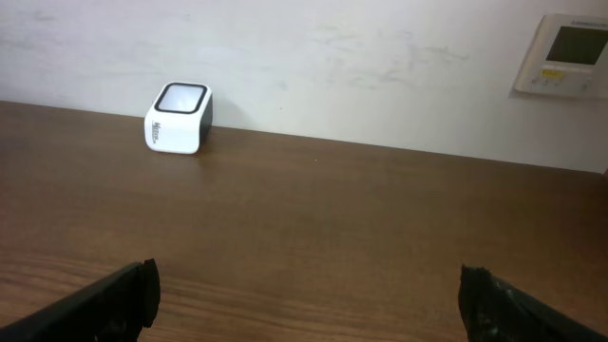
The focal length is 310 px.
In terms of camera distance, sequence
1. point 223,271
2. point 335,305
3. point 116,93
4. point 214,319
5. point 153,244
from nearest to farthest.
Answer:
point 214,319 < point 335,305 < point 223,271 < point 153,244 < point 116,93

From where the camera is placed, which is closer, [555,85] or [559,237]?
[559,237]

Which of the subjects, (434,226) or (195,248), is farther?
(434,226)

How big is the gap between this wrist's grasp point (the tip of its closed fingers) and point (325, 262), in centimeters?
25.0

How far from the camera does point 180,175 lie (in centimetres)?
46.3

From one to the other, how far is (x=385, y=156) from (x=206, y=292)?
0.416 metres

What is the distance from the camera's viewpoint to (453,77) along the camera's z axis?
1.814 feet

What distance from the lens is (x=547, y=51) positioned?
514 millimetres

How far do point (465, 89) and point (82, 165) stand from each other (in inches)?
25.76

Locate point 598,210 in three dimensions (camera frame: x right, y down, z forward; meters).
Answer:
(0.473, 0.065, 0.488)

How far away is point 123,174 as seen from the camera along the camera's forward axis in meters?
0.452

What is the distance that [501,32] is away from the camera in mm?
512

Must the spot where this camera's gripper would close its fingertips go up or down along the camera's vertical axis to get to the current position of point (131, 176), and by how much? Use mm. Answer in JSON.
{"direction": "up", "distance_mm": 26}

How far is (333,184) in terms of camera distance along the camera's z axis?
1.575ft

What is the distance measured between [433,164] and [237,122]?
1.293ft

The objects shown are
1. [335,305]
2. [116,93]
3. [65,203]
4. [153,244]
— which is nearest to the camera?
[335,305]

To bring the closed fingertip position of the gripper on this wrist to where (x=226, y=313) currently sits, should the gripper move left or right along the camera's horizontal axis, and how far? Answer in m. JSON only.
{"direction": "left", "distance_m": 0.066}

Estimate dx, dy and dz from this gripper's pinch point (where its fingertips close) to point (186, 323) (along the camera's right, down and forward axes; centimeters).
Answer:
(-9.7, 9.5, 16.4)

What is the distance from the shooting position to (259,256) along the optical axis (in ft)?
1.096

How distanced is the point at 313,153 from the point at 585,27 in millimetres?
483

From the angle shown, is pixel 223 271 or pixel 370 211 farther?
pixel 370 211

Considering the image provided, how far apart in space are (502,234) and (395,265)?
180 mm

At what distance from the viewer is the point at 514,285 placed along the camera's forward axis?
33.2 cm

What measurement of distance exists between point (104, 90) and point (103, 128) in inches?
4.02

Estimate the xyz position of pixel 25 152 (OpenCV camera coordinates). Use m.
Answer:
(-0.435, -0.028, 0.481)

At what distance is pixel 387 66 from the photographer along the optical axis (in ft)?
1.818

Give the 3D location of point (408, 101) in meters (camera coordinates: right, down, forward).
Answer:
(0.202, -0.130, 0.581)
